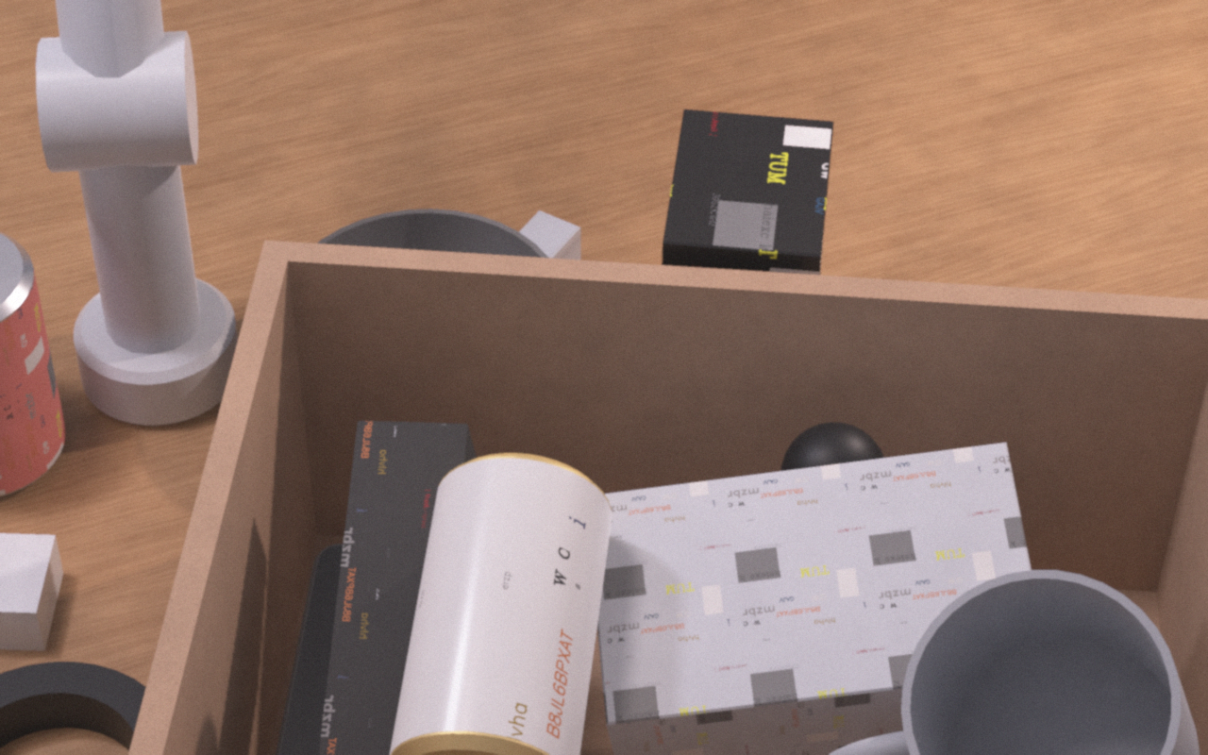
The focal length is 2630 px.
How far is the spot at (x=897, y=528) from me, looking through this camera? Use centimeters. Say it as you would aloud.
ninety-nine centimetres

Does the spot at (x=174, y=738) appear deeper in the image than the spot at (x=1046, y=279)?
no

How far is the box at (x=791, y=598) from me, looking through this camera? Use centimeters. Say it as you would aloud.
ninety-eight centimetres

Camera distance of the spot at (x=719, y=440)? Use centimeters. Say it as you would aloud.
one hundred twelve centimetres

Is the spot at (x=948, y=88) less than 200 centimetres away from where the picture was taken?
yes

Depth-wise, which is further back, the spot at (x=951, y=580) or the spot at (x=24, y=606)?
the spot at (x=24, y=606)

